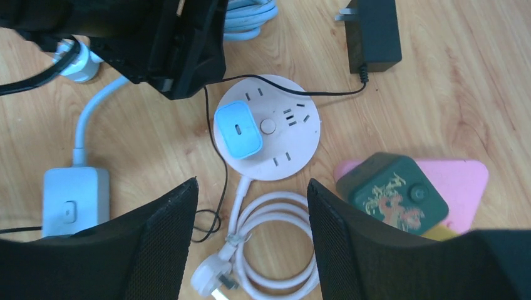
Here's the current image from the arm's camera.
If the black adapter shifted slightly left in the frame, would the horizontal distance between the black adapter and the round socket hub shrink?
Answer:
Yes
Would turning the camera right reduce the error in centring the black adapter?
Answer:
Yes
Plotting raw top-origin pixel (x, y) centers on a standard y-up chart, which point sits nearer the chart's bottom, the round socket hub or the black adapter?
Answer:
The black adapter
